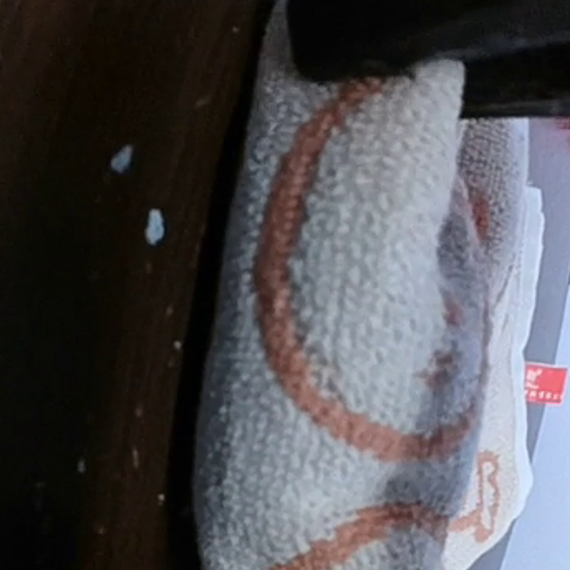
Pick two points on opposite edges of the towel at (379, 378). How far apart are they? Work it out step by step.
Physical size ≈ 3.6 cm
Endpoints: (212, 346), (484, 398)
Size in pixels = sqrt((484 - 212)^2 + (398 - 346)^2) = 277 px
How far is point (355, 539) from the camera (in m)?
0.06
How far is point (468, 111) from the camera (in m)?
0.07
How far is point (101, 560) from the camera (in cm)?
7.0
